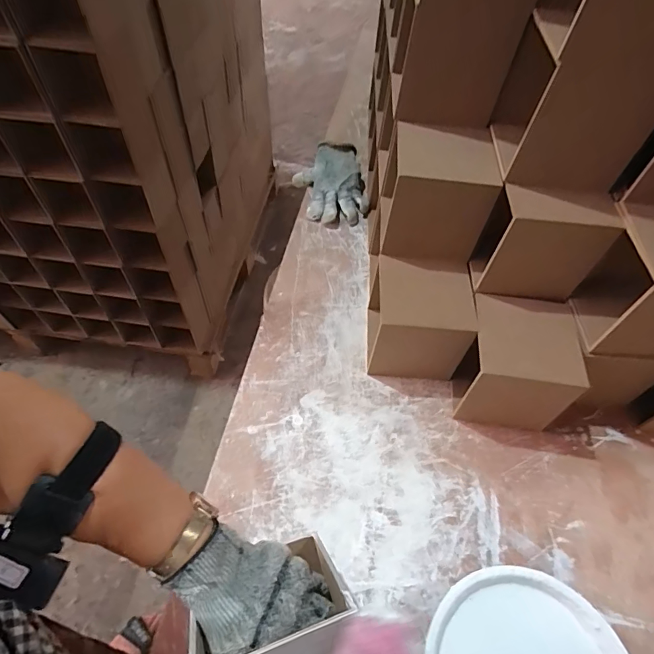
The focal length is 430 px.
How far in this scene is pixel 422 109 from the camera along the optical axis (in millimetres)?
505

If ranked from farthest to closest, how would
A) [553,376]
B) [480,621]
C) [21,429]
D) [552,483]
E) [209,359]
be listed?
[209,359] → [552,483] → [553,376] → [480,621] → [21,429]

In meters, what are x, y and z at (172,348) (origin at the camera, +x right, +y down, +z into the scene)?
(-0.448, 0.064, 1.241)

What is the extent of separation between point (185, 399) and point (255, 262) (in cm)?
61.1

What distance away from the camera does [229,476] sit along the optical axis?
18.38 inches

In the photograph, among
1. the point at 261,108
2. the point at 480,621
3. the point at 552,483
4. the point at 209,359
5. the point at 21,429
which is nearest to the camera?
the point at 21,429

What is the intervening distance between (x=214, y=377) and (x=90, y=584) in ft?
2.005

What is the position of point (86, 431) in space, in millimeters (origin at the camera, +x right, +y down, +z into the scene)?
(-163, 71, 286)

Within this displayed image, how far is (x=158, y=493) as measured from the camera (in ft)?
0.976

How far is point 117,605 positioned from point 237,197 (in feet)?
3.631

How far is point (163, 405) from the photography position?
126.9 cm

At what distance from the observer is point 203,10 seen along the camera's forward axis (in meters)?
0.922

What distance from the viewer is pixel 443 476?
484mm

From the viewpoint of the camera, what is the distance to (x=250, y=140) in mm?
1435

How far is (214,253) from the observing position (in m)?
1.234

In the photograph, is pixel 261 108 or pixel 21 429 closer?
pixel 21 429

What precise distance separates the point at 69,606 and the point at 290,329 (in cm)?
91.2

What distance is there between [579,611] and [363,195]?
2.104ft

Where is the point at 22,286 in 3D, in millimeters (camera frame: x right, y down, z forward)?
(-786, -103, 1104)

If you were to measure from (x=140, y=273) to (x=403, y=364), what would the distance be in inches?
28.10

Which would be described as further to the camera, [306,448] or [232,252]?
[232,252]

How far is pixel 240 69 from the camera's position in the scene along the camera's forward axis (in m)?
1.276
